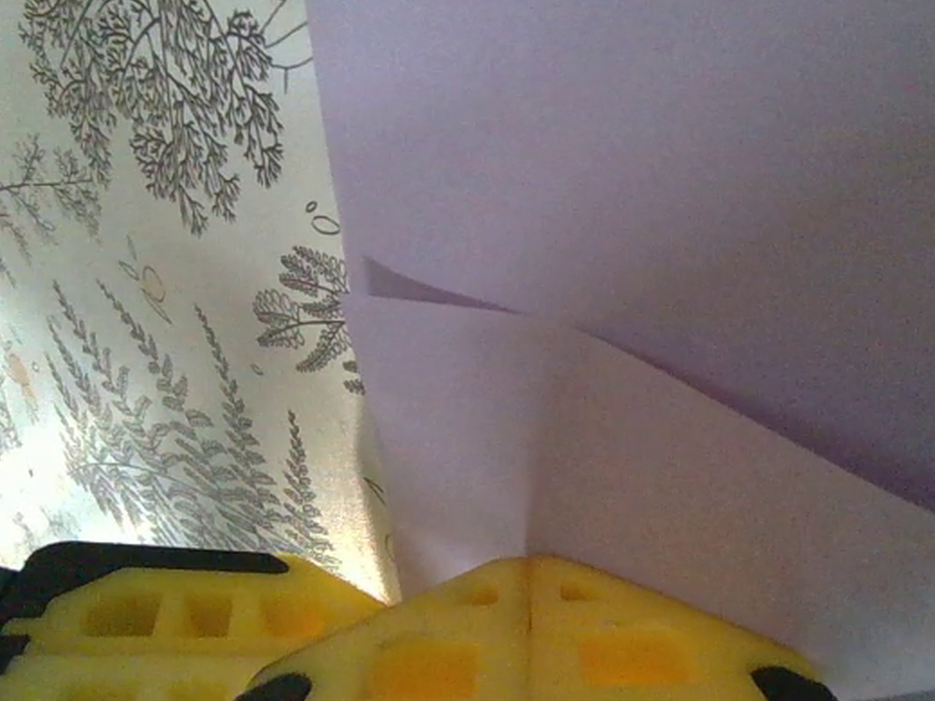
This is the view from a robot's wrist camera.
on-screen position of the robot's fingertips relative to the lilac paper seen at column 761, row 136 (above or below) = Below
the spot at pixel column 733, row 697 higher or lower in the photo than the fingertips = Lower
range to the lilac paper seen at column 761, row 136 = 5.6 cm
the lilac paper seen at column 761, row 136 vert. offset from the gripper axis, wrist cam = 6.2 cm up
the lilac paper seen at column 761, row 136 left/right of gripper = Right
